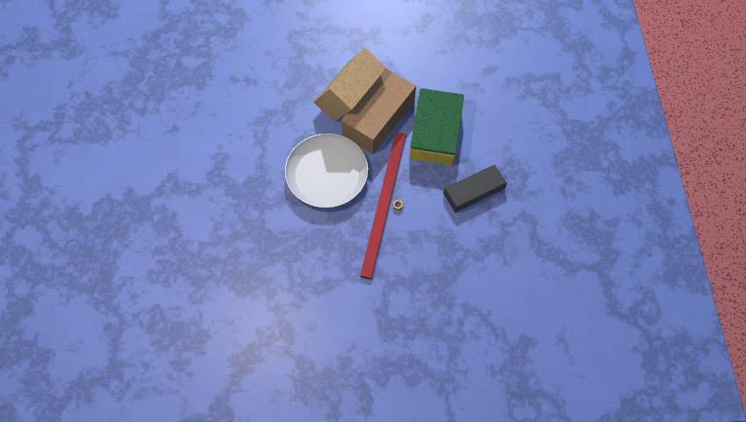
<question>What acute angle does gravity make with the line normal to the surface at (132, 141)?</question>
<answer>0°.</answer>
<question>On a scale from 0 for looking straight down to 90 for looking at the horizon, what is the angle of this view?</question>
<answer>24°.</answer>
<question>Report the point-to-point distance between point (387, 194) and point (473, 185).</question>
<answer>5 inches.</answer>
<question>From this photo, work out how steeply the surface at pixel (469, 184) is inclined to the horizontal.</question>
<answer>0°.</answer>
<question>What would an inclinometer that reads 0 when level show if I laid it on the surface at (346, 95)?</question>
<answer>27°.</answer>
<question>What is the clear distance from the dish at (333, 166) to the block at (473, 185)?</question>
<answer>4 inches.</answer>
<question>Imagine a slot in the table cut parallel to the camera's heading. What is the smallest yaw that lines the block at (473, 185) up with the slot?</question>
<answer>62°.</answer>
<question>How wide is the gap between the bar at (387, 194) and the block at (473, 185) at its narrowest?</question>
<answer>3 inches.</answer>
